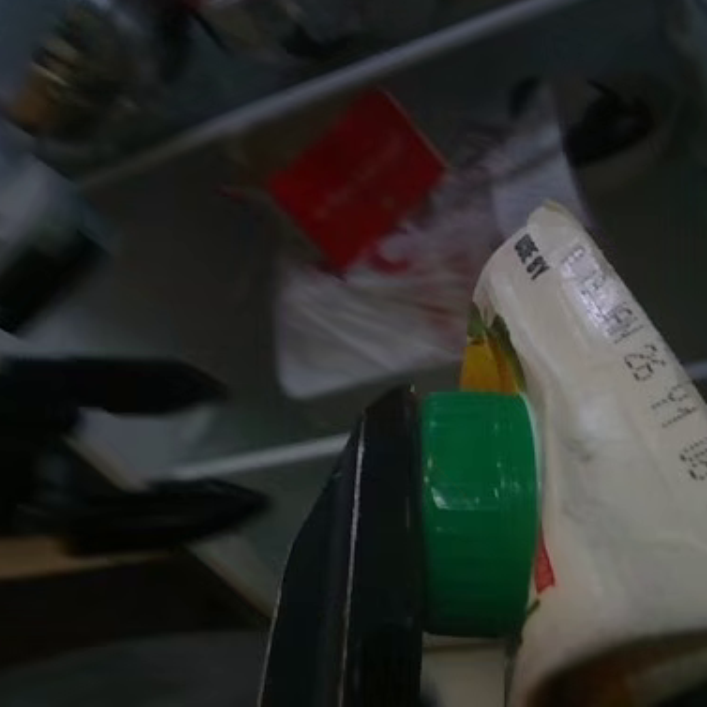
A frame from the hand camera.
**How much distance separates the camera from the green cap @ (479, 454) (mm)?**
76

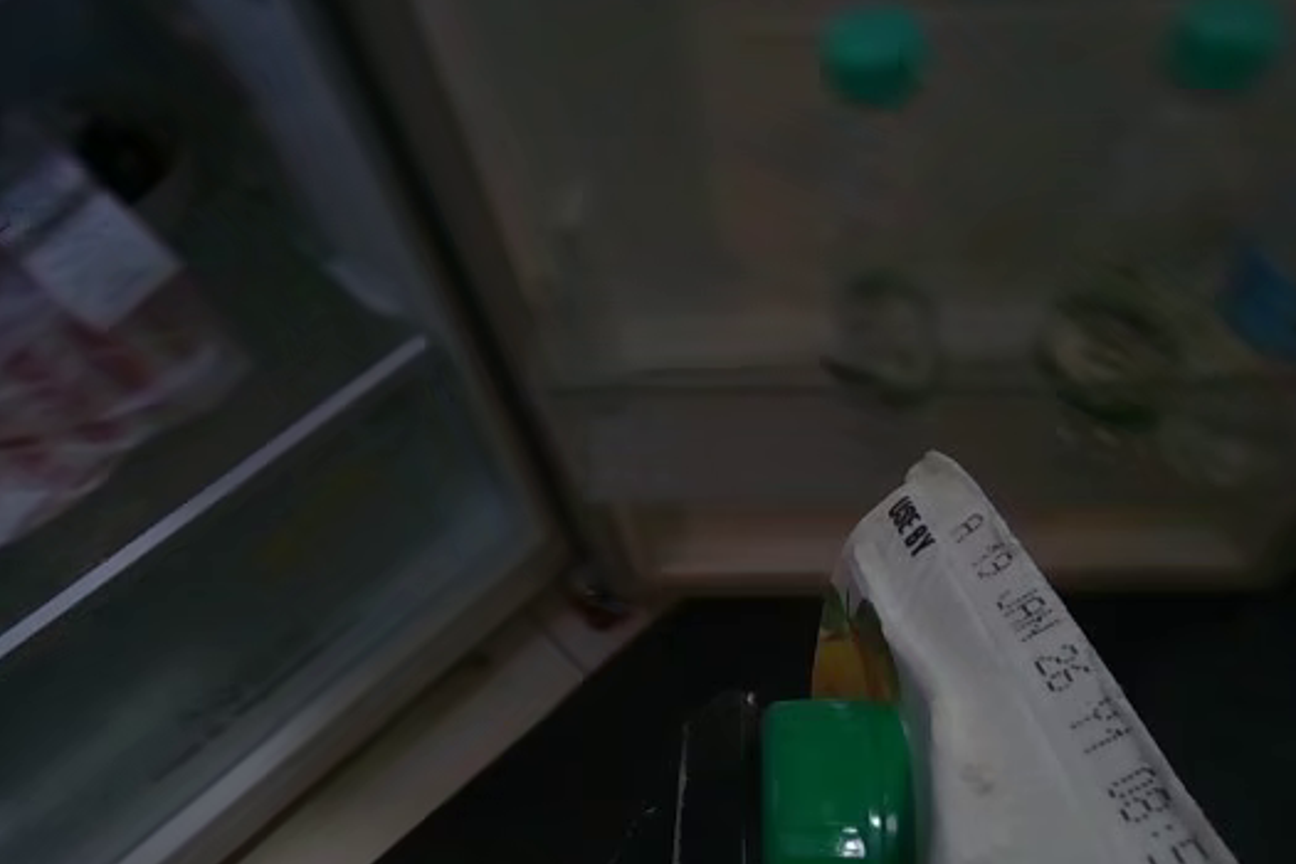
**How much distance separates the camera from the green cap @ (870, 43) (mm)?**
301

